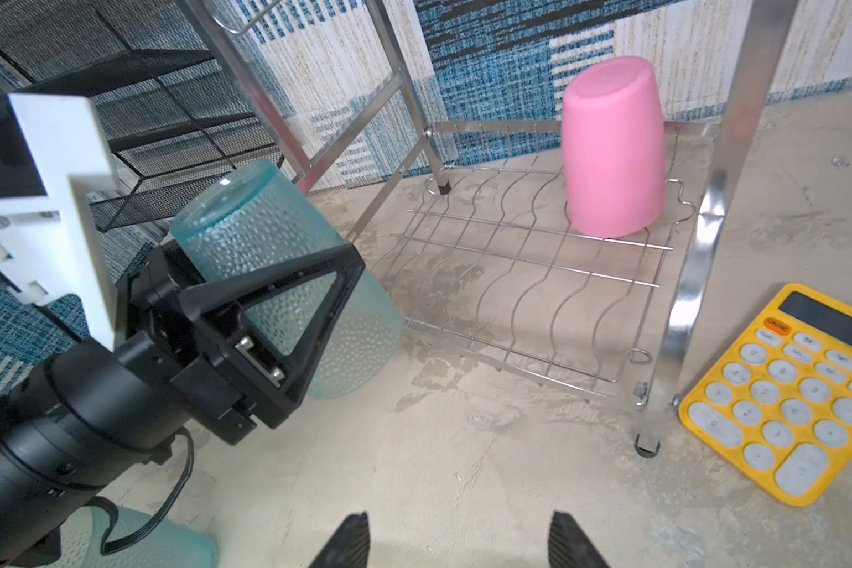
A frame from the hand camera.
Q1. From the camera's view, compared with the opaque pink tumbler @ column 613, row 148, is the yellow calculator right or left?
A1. right

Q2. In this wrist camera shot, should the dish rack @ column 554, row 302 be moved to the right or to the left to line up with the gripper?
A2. left

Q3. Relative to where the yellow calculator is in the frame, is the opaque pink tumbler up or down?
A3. up

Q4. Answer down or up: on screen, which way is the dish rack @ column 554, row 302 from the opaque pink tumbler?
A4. down

